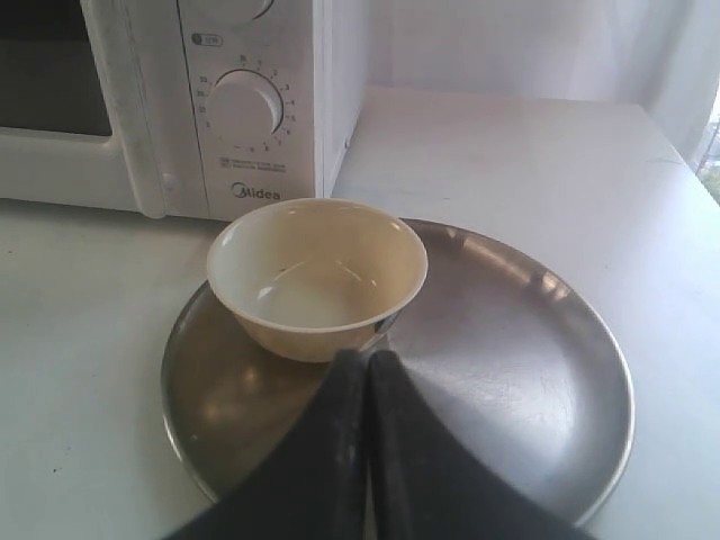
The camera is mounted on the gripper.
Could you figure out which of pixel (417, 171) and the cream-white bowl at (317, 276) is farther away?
pixel (417, 171)

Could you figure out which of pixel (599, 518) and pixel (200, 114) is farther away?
pixel (200, 114)

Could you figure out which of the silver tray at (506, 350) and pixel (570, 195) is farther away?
pixel (570, 195)

